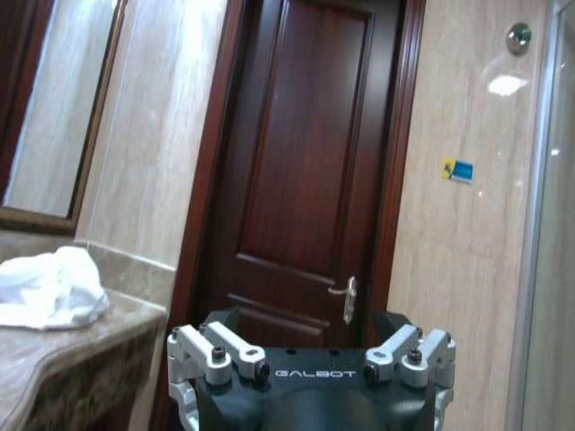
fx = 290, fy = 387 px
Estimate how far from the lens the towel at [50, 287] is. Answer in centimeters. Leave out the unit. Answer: 73.6
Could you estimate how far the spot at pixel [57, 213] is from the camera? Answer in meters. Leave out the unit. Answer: 1.173
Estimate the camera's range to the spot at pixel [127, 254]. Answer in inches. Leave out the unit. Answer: 45.2
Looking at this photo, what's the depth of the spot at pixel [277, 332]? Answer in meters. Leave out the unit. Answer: 1.222
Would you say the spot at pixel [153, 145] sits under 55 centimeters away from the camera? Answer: No.
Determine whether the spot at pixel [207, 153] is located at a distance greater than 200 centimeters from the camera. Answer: No.
